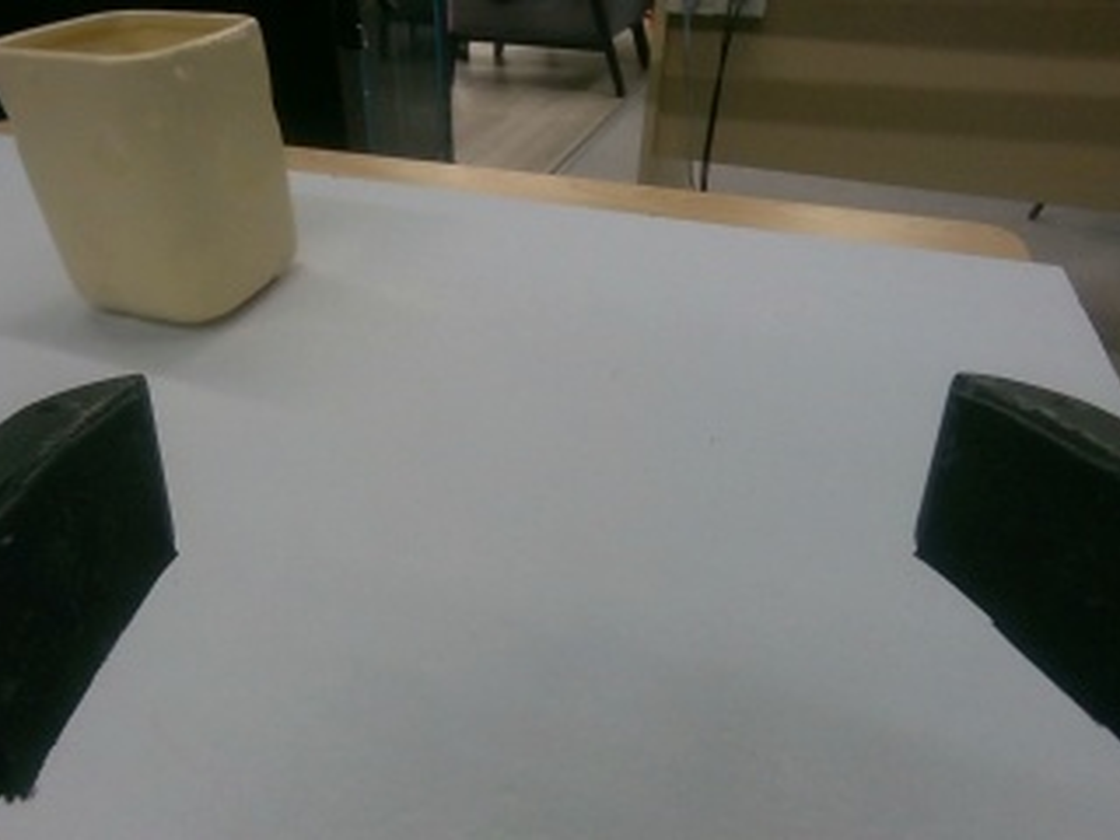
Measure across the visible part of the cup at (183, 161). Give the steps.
Real size ≈ 10.1 cm
Edge pixels: (32, 188), (280, 144)
Size in the image = √((280 - 32)² + (188 - 144)²) = 252 px
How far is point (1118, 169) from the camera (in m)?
1.25
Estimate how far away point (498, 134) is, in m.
2.75
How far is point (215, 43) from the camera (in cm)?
28.6
